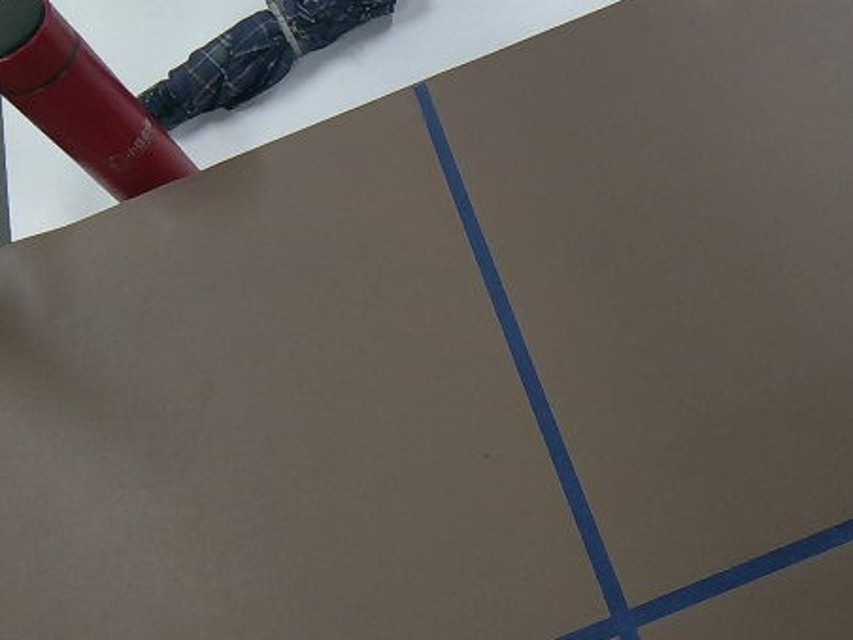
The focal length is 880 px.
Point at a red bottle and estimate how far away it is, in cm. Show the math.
Pixel: (16, 40)
Edges: (45, 131), (108, 69)
Size in pixels = sqrt((108 - 45)**2 + (131 - 69)**2) = 88 px
Actual size ~ 6.0 cm
Distance from the camera = focal length * actual size / size in pixels = 880 * 6.0 / 88 = 60.0 cm
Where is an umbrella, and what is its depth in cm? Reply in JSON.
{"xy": [248, 59], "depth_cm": 76.6}
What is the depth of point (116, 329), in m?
0.590
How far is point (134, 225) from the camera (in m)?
0.624
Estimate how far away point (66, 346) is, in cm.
59.1
